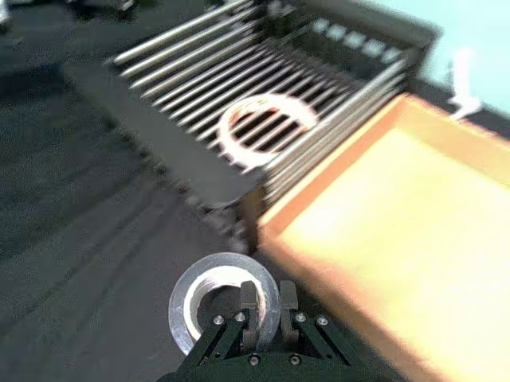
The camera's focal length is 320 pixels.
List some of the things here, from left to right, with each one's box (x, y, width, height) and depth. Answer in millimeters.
black metal dish rack: [64, 0, 373, 251], 356 mm
white ring: [218, 94, 100, 76], 320 mm
wooden box: [259, 95, 251, 287], 254 mm
white plastic hook: [448, 48, 34, 72], 328 mm

